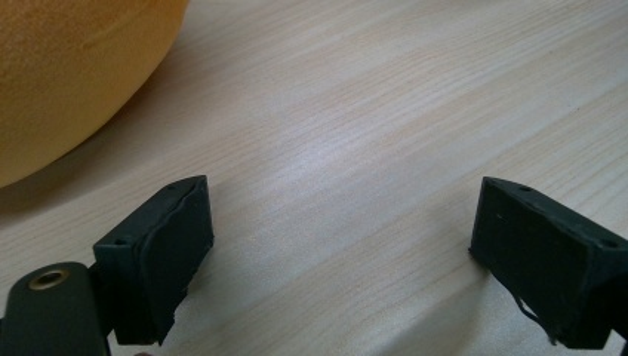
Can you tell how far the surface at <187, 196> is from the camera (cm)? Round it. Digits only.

8

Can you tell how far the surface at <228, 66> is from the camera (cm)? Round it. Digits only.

14

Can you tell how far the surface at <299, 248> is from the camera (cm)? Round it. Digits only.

10

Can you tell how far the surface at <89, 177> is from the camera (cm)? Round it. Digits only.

12

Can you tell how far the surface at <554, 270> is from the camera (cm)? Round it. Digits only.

7

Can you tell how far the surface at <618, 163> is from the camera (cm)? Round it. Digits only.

12

